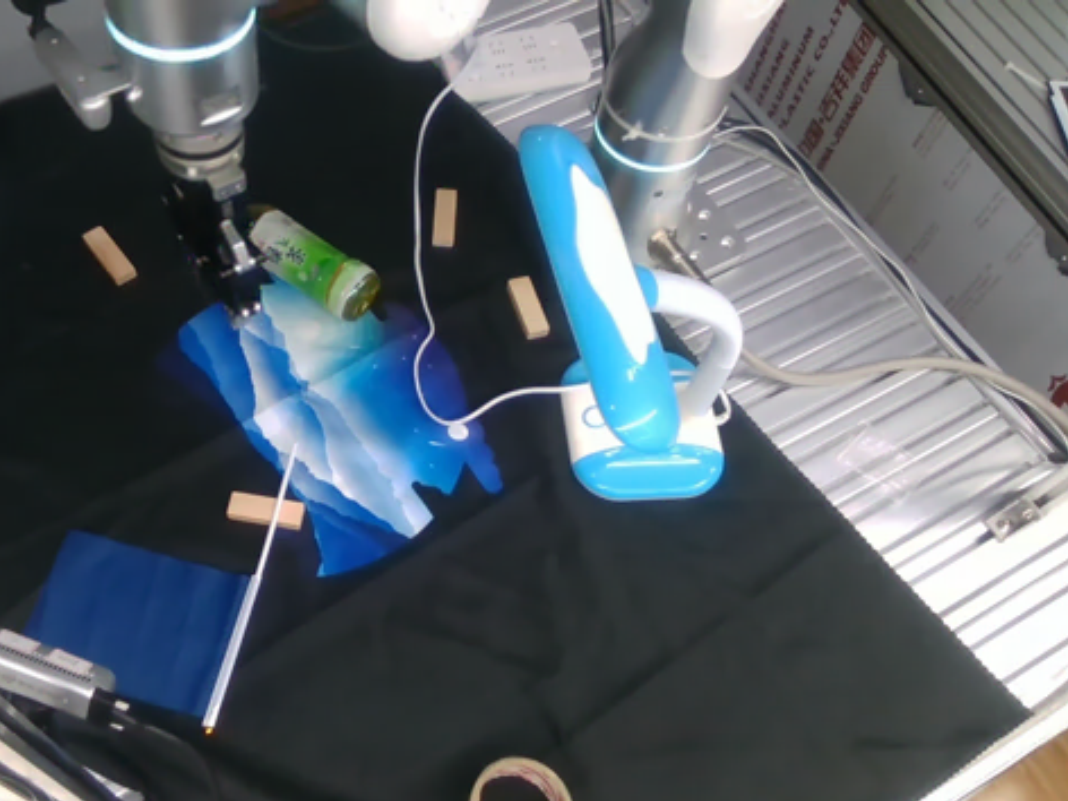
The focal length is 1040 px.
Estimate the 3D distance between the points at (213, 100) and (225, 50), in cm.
3.8
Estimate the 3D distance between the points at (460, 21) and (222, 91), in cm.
17.6
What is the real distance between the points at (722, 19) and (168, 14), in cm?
49.2
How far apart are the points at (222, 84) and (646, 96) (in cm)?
46.9
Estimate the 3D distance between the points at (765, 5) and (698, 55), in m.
0.07
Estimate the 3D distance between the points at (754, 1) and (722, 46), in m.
0.05
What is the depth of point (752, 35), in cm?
94.8
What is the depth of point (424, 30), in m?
0.65
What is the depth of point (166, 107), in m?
0.73
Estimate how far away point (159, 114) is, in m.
0.74
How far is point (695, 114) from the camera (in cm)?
101.7
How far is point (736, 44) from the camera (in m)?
0.94
